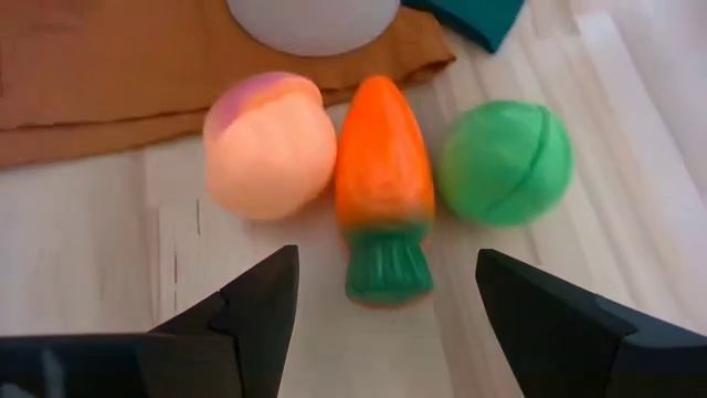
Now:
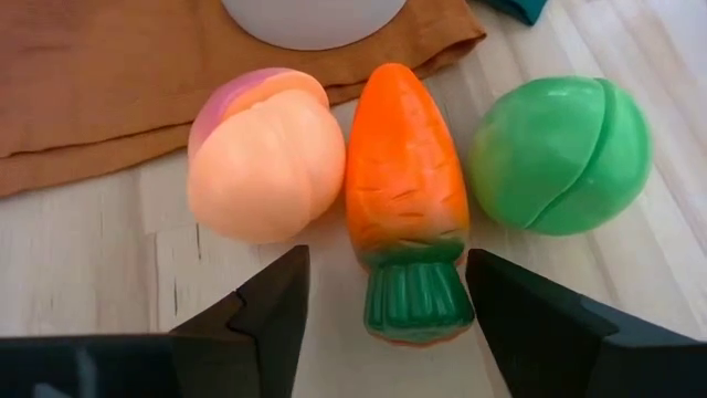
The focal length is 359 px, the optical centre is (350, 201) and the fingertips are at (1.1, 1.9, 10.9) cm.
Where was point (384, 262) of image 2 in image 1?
[365, 238]
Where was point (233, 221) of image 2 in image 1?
[246, 200]
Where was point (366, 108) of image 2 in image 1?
[356, 113]
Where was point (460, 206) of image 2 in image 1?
[428, 197]
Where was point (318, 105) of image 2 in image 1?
[317, 107]
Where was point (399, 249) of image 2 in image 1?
[378, 228]
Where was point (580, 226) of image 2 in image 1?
[520, 220]
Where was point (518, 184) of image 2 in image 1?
[475, 183]
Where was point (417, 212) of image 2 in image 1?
[394, 199]
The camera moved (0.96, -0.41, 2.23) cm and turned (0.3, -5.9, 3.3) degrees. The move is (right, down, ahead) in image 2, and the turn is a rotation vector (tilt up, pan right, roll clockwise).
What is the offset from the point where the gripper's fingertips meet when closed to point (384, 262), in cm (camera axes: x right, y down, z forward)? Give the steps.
Same point in image 1: (365, 238)
Lens distortion: small
With the camera's turn undone = (365, 238) rotated by (-0.3, 5.9, -3.3) degrees = (405, 238)
Parallax in y = 238 - 262 = -24 px
Pixels from centre = 238 - 201 = 37 px
Depth = (focal length * move down - pixels from centre * move ahead) / parallax = (359 * (-0.41) - 37 * 2.23) / (-24) = (-147.19 - 82.51) / (-24) = -229.7 / (-24) = 9.6 cm
Right of the camera = (x - centre x) * depth / focal length = (384 - 350) * 9.6 / 359 = 0.9 cm
Down from the camera = (y - centre y) * depth / focal length = (262 - 201) * 9.6 / 359 = 1.6 cm
Offset = (right, down, depth) - fingertips = (0.9, 1.6, 9.6) - (1.1, 1.9, 10.9) = (-0.2, -0.3, -1.3) cm
Between the fingers? yes
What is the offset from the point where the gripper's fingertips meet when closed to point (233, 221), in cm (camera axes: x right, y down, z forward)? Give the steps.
Same point in image 1: (246, 200)
Lens distortion: small
With the camera's turn undone = (246, 200) rotated by (-0.3, 5.9, -3.3) degrees = (285, 207)
Parallax in x = 285 - 233 = 52 px
Pixels from centre = 285 - 350 = -65 px
Depth = (focal length * move right - pixels from centre * move ahead) / parallax = (359 * 0.96 - (-65) * 2.23) / 52 = (344.64 - (-144.95)) / 52 = 489.59 / 52 = 9.4 cm
Right of the camera = (x - centre x) * depth / focal length = (233 - 350) * 9.4 / 359 = -3.1 cm
Down from the camera = (y - centre y) * depth / focal length = (221 - 201) * 9.4 / 359 = 0.5 cm
Offset = (right, down, depth) - fingertips = (-3.1, 0.5, 9.4) - (1.1, 1.9, 10.9) = (-4.2, -1.4, -1.5) cm
Between the fingers? maybe
